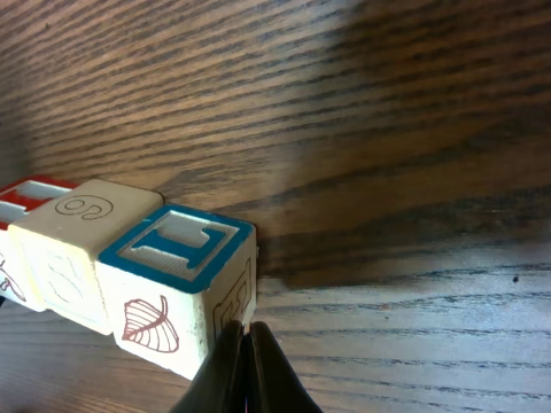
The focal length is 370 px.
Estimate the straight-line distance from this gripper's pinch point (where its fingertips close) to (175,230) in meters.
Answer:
0.034

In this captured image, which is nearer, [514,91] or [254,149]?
[514,91]

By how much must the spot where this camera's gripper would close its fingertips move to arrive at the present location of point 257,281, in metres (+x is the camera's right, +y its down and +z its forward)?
(0.003, -0.012, 0.015)

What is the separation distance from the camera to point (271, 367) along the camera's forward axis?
0.068 metres

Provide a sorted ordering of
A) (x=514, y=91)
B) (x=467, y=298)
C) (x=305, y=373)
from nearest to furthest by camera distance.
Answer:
(x=514, y=91) → (x=467, y=298) → (x=305, y=373)

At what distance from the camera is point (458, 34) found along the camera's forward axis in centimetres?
6.5

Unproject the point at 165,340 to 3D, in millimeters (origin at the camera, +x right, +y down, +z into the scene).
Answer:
(-26, 32, 86)

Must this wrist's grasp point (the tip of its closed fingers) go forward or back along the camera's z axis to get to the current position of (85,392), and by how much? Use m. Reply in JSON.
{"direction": "forward", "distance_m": 0.109}

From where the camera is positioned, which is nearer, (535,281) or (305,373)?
(535,281)

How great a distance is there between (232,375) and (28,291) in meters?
0.077

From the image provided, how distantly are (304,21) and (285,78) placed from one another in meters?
0.012

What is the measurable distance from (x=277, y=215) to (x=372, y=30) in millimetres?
47

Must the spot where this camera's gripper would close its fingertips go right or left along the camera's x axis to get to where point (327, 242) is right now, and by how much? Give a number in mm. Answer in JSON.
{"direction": "right", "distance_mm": 21}

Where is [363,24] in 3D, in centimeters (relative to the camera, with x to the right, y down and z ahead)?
(1.6, -3.3, 6.9)

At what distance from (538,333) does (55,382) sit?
0.802 ft

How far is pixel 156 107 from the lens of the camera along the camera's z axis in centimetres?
9.4

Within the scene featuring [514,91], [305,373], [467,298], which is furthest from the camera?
[305,373]

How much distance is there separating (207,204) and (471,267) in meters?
0.066

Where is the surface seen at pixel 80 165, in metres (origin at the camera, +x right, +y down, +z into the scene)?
(-0.063, -0.013, 0.116)

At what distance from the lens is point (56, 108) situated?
4.25 inches

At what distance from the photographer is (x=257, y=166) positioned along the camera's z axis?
9.2 centimetres

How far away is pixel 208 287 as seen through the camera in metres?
0.078

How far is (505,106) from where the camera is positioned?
67mm

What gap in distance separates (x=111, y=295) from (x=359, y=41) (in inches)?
3.06

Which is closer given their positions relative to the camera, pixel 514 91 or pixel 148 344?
pixel 514 91

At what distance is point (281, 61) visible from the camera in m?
0.078

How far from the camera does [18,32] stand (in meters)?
0.100
